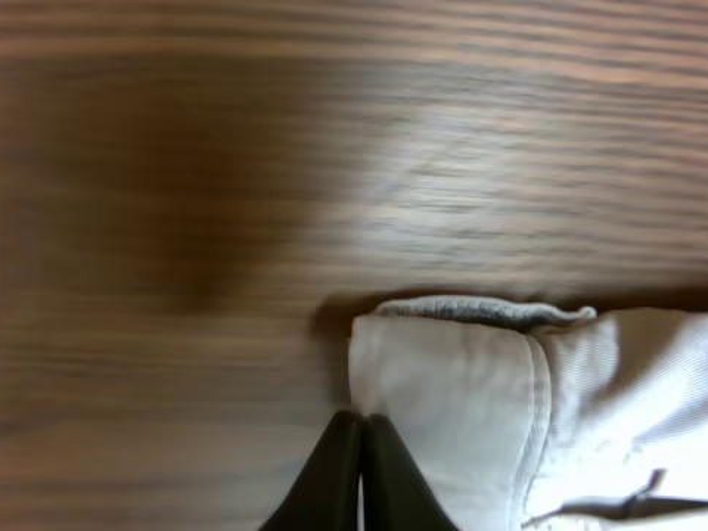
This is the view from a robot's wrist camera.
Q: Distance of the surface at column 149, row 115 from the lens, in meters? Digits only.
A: 0.112
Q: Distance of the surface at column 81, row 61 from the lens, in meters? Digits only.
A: 0.109
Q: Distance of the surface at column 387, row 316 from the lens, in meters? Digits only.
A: 0.121
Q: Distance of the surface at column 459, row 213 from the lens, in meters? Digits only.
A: 0.120
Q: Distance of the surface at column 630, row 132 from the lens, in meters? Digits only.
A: 0.119
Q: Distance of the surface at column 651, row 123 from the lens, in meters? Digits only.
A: 0.119
